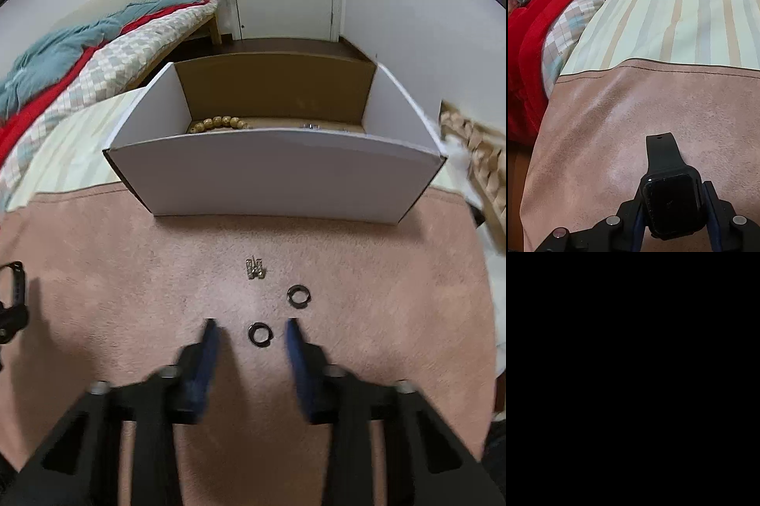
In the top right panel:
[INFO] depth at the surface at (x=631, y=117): 177 millimetres.
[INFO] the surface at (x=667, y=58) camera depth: 193 millimetres.
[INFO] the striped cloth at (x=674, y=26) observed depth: 214 millimetres.
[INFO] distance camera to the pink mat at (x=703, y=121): 155 millimetres.
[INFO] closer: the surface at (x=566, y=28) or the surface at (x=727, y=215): The surface at (x=727, y=215).
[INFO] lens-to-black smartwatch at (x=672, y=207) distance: 83 millimetres.
